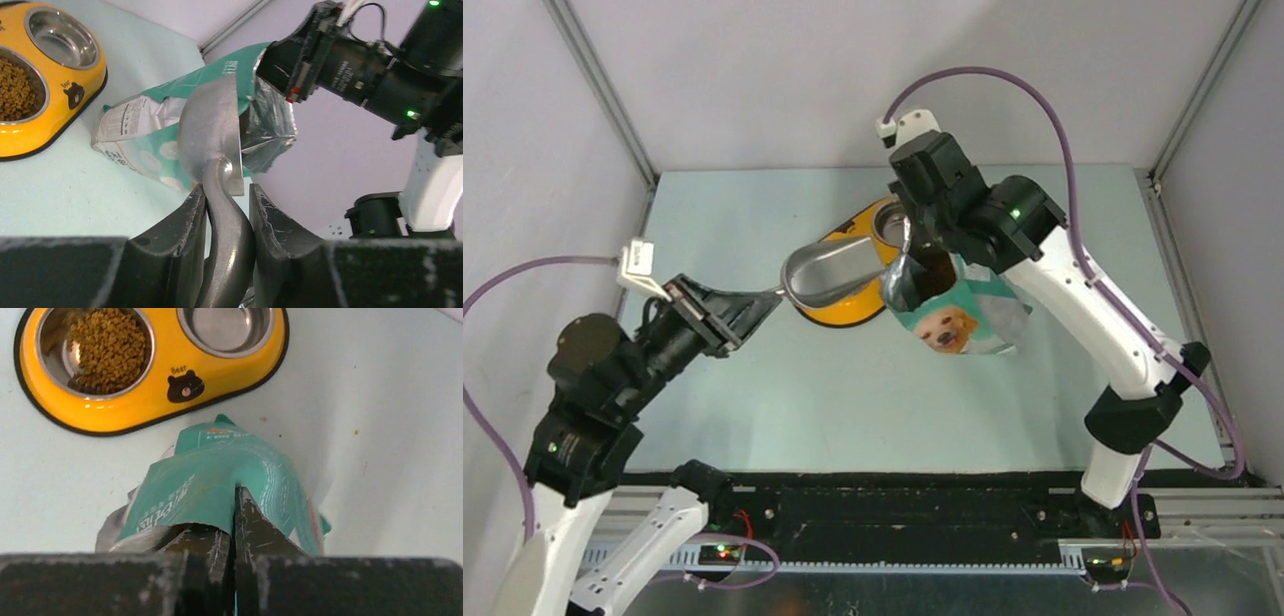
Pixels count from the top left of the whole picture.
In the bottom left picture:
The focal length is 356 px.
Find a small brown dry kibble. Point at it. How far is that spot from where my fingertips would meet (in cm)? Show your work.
Where the fingertips would meet: pixel (234, 493), depth ≈ 14.9 cm
Small brown dry kibble: pixel (107, 348), depth ≈ 45.1 cm
Ahead = object depth − fingertip depth = 45.1 − 14.9 = 30.2 cm
Right of the fingertips ≈ -16.3 cm
Down from the fingertips ≈ -15.0 cm
Total distance = √(ahead² + right² + down²) = √(30.2² + (-16.3)² + (-15.0)²) = 37.5 cm
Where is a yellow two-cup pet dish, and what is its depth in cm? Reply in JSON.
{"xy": [155, 410], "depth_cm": 46.6}
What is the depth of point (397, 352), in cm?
58.4
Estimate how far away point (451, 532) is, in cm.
58.1
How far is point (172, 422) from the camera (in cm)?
49.0
